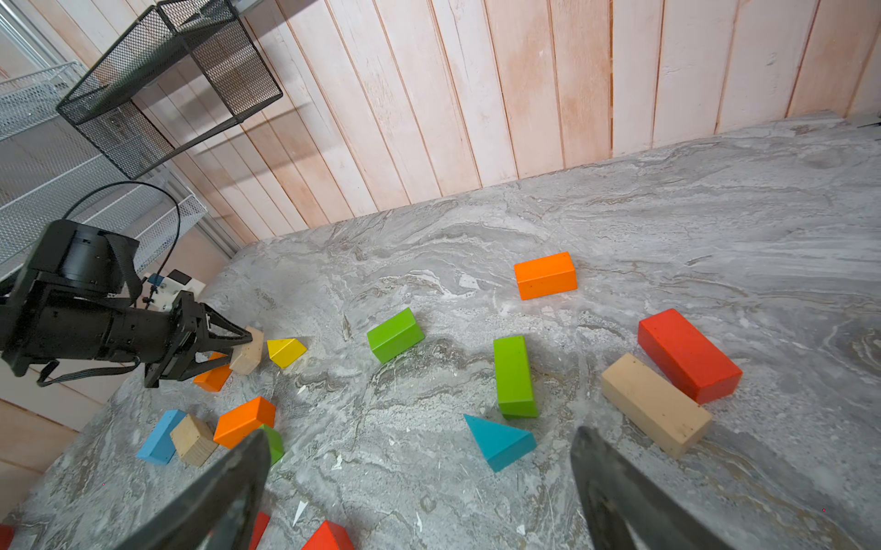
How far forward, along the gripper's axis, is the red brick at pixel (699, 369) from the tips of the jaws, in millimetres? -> 104 millimetres
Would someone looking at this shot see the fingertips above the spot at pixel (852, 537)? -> yes
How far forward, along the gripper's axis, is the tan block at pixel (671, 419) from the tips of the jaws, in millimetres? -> 81 millimetres
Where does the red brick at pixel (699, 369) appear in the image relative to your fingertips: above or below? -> above
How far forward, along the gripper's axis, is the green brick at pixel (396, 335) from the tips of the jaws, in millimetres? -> 230 millimetres
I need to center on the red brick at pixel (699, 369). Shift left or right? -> right
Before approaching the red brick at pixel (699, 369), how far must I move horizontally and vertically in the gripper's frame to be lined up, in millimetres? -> right: 194 millimetres, down: 67 millimetres
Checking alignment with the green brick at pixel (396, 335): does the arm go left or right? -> left
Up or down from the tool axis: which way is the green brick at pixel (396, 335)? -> down
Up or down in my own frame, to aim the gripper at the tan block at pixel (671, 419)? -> down
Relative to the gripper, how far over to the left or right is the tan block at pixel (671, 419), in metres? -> right: 0.165 metres
